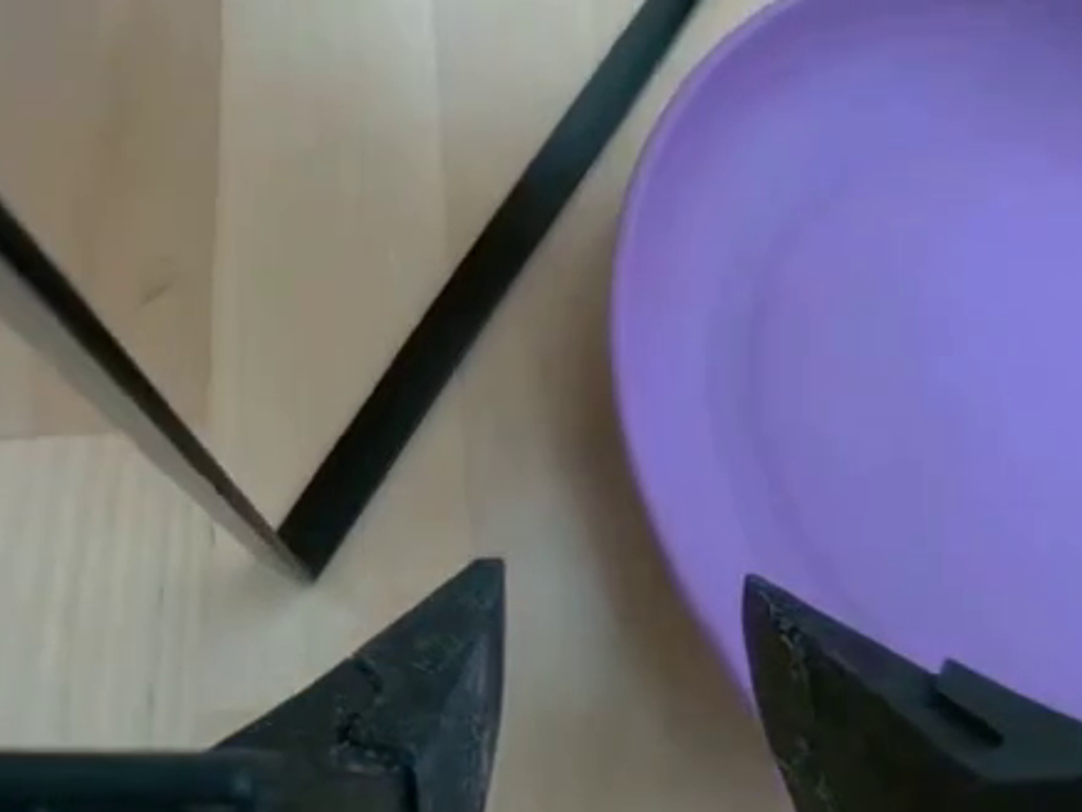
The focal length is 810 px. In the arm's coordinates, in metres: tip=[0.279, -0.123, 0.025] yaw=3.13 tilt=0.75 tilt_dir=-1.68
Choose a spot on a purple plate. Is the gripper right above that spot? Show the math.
Purple plate: pixel (969, 268)
Spot straight below the gripper: (581, 621)
Offset right in the picture ≈ 0.082 m
Offset up in the picture ≈ 0.074 m
Picture right, in the arm's axes = (cos(yaw), sin(yaw)) = (cos(3.13), sin(3.13)) = (-1.000, 0.012)
Picture up, in the arm's axes = (-sin(yaw), cos(yaw)) = (-0.012, -1.000)
Move = offset right × picture right + offset up × picture up = 0.082 × (-1.000, 0.012) + 0.074 × (-0.012, -1.000) = (-0.083, -0.073) m
New position = tip + move = (0.279, -0.123) + (-0.083, -0.073) = (0.196, -0.196) m
Length of the move = √((-0.083)² + (-0.073)²) = 0.111 m
Lined up (within 0.02 m)? 0.111 ≥ 0.02, so no
